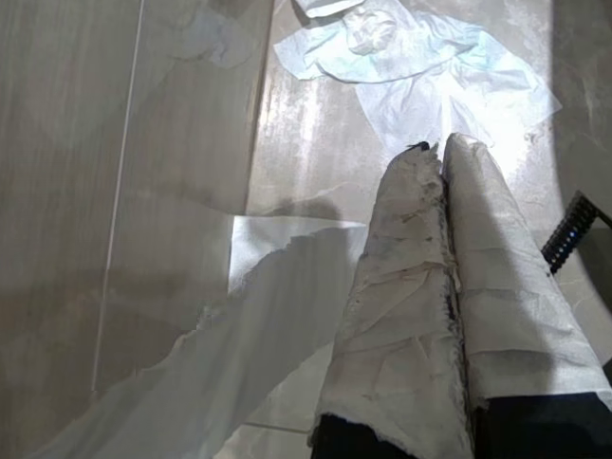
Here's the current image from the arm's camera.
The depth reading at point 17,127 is 25 cm.
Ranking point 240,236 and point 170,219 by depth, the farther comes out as point 240,236.
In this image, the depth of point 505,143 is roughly 56 cm.
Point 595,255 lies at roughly 56 cm from the camera.
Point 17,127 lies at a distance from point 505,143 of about 43 cm.
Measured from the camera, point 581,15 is 55 cm away.
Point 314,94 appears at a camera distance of 58 cm.
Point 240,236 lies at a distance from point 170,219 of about 15 cm.
